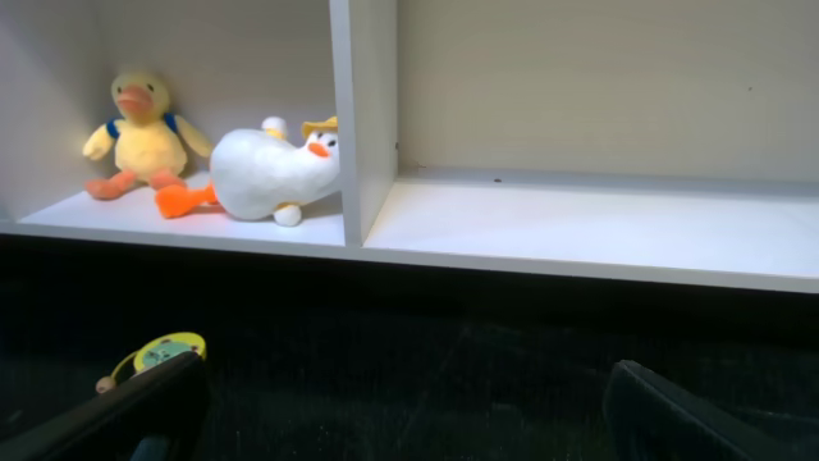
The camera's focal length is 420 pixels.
Estimate the left/right move needed to align the gripper with the white goose plush at [271, 177]. A rough figure will do. Tell me briefly.
Should be 4 in left.

What is the forward (approach-axis) distance from the jaw tips to the yellow duck plush at [146, 133]? A rough figure will do. Tell me briefly.
Close to 13 in.

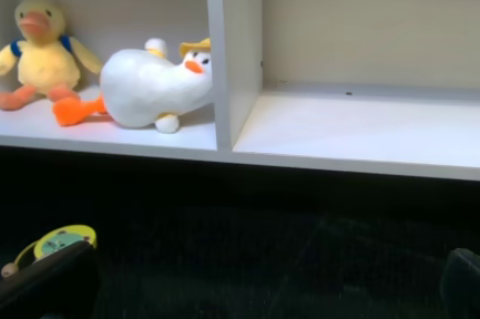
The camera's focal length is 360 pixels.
Estimate the left/right move needed to align the gripper with the white plush duck at [155, 90]. A rough figure will do. Tell me briefly.
Should be 4 in left.

What is the forward (approach-axis) distance from the jaw tips to the yellow plush duck at [44, 52]? A rough figure will do. Tell me briefly.
Close to 13 in.

